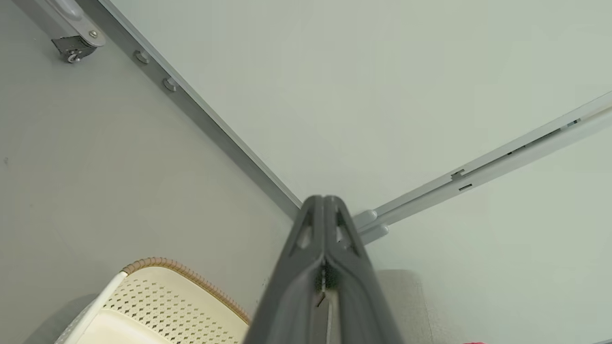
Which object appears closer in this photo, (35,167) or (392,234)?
(35,167)

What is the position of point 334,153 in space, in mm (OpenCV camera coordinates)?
(82, -49, 945)

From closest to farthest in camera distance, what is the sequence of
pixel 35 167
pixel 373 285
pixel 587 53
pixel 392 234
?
pixel 373 285
pixel 35 167
pixel 587 53
pixel 392 234

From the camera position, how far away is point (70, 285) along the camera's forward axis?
0.502 m

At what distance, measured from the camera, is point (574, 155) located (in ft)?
2.801

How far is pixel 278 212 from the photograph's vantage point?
3.577 ft

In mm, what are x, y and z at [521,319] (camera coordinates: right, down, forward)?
(828, 564, 1184)

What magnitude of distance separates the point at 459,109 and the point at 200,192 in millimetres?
681

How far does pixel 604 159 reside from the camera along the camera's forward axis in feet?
2.774

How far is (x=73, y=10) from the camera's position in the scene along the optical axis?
69.9 centimetres

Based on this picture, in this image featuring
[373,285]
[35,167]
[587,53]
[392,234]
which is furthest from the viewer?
[392,234]

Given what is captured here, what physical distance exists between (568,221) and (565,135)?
29.1cm

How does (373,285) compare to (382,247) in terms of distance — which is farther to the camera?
(382,247)

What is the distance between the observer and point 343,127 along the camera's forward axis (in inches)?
35.52

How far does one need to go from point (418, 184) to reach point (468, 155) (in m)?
0.152

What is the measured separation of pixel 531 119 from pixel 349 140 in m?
0.457

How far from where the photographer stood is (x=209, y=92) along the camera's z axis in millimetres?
901

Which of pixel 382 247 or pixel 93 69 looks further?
pixel 382 247

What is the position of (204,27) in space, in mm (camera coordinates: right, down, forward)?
(-234, -334, 821)

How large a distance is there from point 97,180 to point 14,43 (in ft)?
0.994

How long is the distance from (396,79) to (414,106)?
8.4 cm

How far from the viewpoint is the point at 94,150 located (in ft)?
2.200

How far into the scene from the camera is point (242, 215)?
937 millimetres
